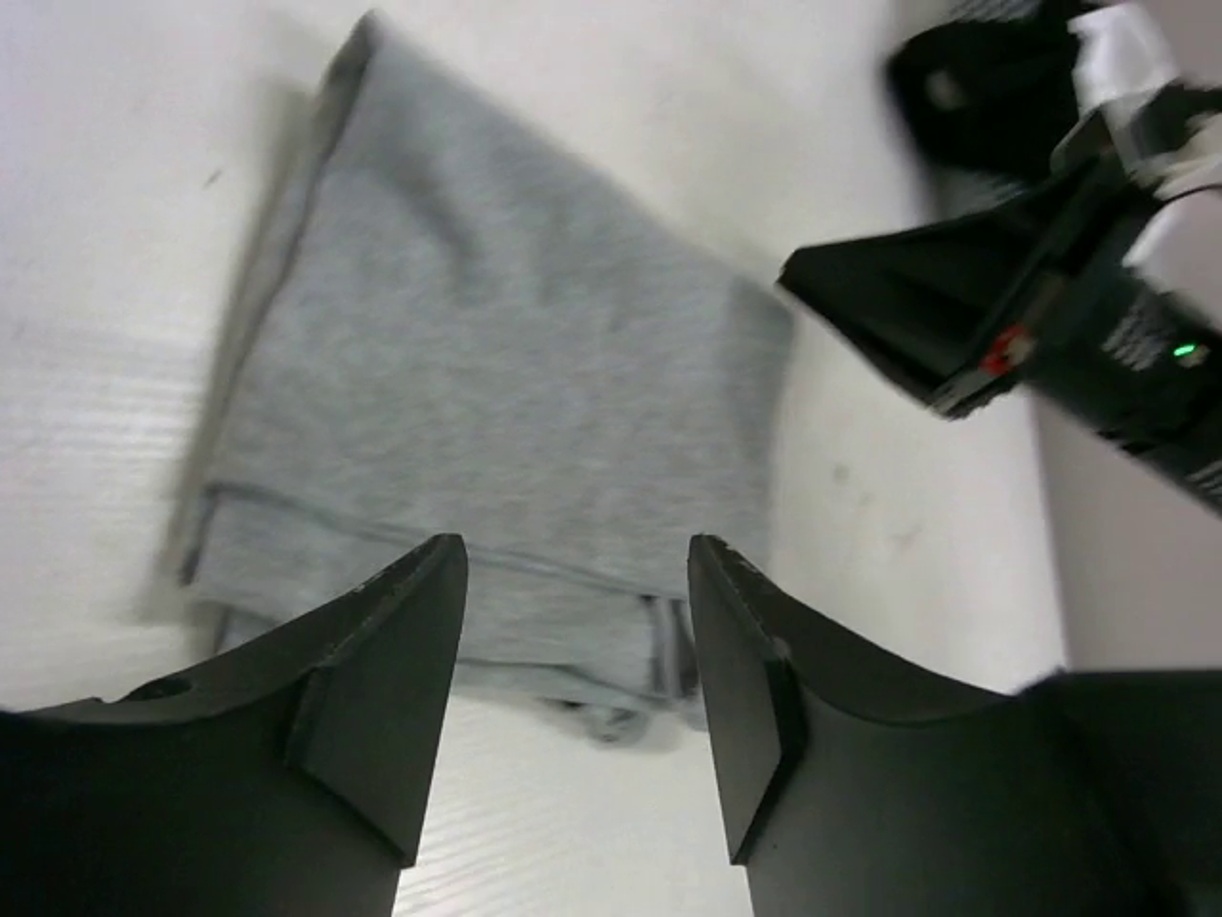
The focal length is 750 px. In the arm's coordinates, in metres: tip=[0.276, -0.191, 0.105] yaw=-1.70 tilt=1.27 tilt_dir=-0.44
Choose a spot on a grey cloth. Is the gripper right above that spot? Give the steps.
Grey cloth: pixel (493, 358)
Spot straight below the gripper: (356, 586)
Offset right in the image ≈ 0.033 m
Offset up in the image ≈ 0.075 m
Image right, in the arm's axes = (cos(yaw), sin(yaw)) = (cos(-1.70), sin(-1.70)) = (-0.129, -0.992)
Image up, in the arm's axes = (-sin(yaw), cos(yaw)) = (0.992, -0.129)
Move = offset right · image right + offset up · image up = 0.033 · (-0.129, -0.992) + 0.075 · (0.992, -0.129) = (0.070, -0.042) m
Target = tip + move = (0.276, -0.191) + (0.070, -0.042) = (0.346, -0.233) m
Length of the move = √(0.070² + (-0.042)²) = 0.082 m
Lined up (within 0.02 m)? 0.082 ≥ 0.02, so no
